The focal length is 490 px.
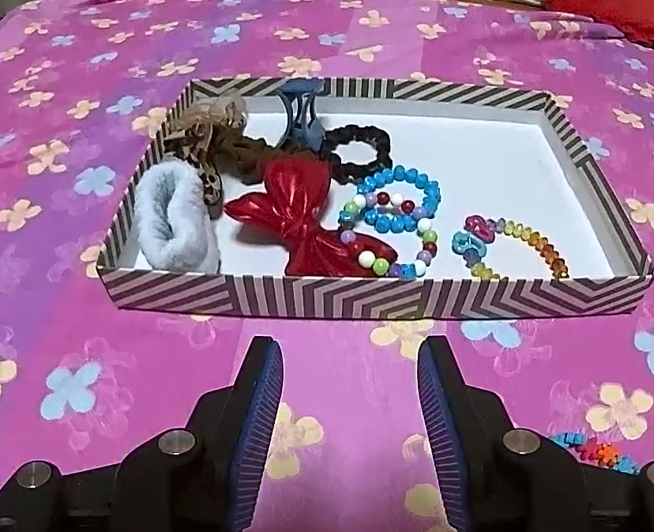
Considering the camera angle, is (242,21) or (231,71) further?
(242,21)

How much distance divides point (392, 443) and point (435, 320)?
8.0 centimetres

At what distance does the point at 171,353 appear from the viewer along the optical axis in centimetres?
25.9

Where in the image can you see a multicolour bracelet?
(514, 248)

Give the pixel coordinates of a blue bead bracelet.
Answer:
[404, 201]

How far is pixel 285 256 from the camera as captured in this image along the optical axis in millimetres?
305

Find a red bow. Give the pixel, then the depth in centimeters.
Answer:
(309, 220), 30.0 centimeters

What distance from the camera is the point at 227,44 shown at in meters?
0.54

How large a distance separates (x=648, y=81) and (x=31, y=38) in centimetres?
88.7

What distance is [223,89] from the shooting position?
0.40 m

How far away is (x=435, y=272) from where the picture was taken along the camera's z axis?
0.30 m

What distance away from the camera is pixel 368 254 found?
280 millimetres

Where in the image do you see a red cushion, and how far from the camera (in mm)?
(648,15), 618 mm

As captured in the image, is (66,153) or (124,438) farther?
(66,153)

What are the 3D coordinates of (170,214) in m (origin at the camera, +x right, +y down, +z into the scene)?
(-0.091, -0.029, 0.270)

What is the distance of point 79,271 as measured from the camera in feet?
0.98

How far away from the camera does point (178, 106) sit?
0.37 m

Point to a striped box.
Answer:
[376,299]

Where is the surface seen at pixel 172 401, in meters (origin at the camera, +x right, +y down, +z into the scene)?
(-0.081, 0.072, 0.239)

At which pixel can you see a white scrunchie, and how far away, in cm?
(174, 220), 26.6 cm

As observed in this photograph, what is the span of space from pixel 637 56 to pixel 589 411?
616 millimetres

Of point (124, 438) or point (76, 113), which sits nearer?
point (124, 438)

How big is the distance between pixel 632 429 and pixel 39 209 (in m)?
0.43
